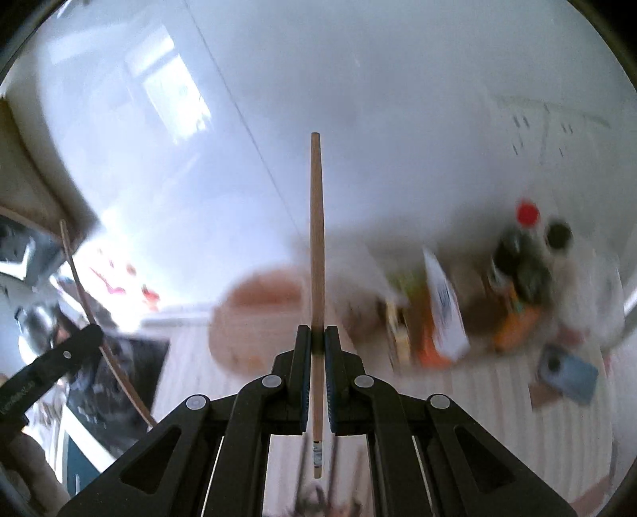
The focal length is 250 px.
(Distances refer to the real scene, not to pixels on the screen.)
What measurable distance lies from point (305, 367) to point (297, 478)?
1.037 ft

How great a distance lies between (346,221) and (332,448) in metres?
0.310

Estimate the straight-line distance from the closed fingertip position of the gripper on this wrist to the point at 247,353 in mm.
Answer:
107

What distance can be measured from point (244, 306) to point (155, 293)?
32.9cm

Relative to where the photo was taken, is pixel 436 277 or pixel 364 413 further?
pixel 436 277

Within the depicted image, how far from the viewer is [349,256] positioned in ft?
0.911

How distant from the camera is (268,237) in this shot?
305 millimetres

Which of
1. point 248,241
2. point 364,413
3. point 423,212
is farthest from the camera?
point 248,241

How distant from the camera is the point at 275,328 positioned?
21.2 cm

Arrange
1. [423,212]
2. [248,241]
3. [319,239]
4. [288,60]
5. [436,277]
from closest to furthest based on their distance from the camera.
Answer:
[319,239], [288,60], [436,277], [423,212], [248,241]

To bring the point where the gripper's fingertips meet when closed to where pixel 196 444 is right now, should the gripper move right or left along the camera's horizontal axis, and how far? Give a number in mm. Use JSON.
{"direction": "left", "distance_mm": 35}

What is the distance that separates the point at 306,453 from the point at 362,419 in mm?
316

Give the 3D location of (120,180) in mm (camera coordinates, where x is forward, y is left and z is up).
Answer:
(227, 264, 116)

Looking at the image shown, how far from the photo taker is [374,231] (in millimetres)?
288

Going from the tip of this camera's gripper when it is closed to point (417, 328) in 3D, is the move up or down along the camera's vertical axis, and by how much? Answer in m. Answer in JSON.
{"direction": "down", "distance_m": 0.032}

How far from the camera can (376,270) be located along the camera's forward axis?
276 mm

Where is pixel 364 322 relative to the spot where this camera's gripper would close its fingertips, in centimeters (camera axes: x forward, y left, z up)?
(23.3, -6.4, -4.5)

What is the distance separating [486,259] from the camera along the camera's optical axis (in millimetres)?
300

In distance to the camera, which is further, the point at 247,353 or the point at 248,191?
the point at 248,191

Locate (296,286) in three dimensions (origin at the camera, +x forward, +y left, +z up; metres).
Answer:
(0.243, 0.025, -0.017)

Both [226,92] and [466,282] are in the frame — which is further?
[466,282]

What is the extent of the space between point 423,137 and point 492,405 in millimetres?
352

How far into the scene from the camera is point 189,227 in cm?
29.3

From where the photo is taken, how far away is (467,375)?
0.288 meters

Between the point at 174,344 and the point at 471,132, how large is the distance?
64.9 cm

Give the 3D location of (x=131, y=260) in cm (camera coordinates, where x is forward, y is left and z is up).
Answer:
(34.9, 34.5, 1.5)

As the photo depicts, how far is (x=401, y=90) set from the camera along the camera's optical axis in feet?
0.531
